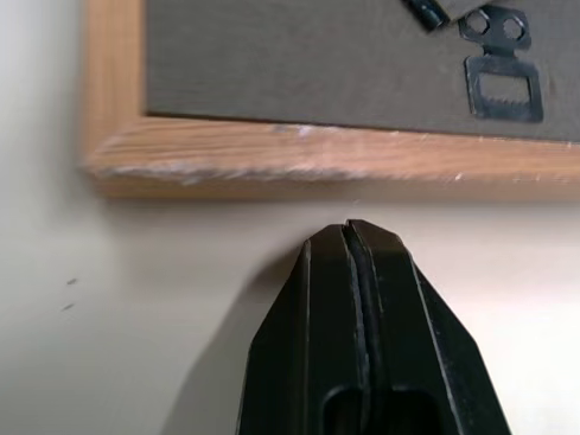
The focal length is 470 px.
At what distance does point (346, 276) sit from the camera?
7.1 centimetres

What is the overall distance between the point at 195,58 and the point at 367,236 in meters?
0.042

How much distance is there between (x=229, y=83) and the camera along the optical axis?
79mm

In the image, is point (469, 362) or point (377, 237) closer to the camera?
point (469, 362)

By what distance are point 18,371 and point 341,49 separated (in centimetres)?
8.2

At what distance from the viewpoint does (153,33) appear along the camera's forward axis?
0.077m

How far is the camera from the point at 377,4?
9.2 cm

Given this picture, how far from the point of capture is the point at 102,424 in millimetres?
84

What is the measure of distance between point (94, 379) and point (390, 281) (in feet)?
0.186

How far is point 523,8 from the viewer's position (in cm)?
10.3

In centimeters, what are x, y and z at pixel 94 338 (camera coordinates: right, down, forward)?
(-3.6, 2.2, 8.9)

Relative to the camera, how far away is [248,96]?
0.079 m

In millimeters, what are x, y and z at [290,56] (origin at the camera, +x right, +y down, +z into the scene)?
(0, -29, 84)

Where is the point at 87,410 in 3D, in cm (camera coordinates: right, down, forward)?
(-3.6, 3.4, 8.4)

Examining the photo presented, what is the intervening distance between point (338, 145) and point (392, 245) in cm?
2.0

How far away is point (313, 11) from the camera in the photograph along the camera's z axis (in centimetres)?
8.7

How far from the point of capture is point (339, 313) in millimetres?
65

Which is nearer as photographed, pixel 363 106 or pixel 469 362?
pixel 469 362

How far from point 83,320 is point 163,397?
2.1cm
